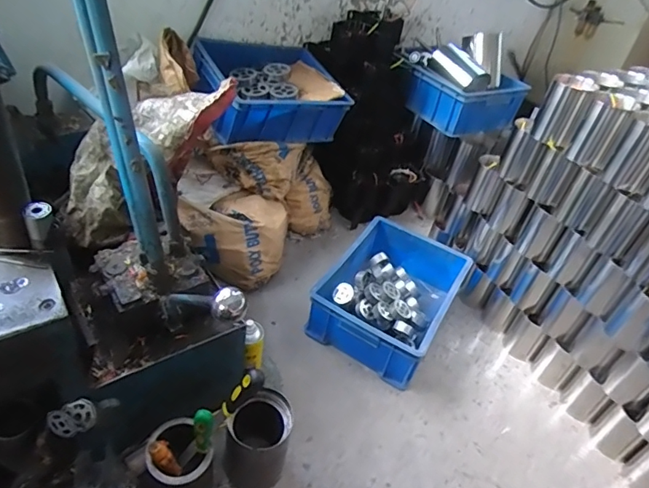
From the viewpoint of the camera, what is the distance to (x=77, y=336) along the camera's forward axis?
2.163 feet

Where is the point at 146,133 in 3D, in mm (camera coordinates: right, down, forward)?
(-346, -215, 892)

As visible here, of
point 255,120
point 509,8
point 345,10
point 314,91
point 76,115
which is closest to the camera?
point 76,115

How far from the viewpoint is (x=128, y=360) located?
0.786 metres

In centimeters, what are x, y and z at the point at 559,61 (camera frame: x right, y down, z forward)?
(102.5, -80.2, 212.2)

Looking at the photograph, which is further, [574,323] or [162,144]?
[574,323]

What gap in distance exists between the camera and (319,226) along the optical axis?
1471 millimetres

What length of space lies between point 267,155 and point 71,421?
2.537 ft

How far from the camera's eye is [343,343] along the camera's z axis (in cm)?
115.0

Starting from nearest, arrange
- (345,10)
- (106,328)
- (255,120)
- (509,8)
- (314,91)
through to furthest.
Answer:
(106,328) < (255,120) < (314,91) < (345,10) < (509,8)

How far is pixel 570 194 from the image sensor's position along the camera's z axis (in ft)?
3.480

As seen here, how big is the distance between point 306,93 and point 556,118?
623 mm

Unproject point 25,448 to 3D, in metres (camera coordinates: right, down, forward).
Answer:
(-0.487, 0.332, 0.755)

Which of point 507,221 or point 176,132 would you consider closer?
point 176,132

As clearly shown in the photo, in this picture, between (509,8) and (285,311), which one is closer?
(285,311)

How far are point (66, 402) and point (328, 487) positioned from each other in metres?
0.510

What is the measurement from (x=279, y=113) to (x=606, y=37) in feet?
5.226

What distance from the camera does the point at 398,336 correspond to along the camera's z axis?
45.38 inches

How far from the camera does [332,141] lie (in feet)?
4.718

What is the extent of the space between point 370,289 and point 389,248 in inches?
9.49

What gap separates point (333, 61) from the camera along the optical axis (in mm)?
1407

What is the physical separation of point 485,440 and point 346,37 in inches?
43.41

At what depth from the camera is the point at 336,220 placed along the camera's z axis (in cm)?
155.9
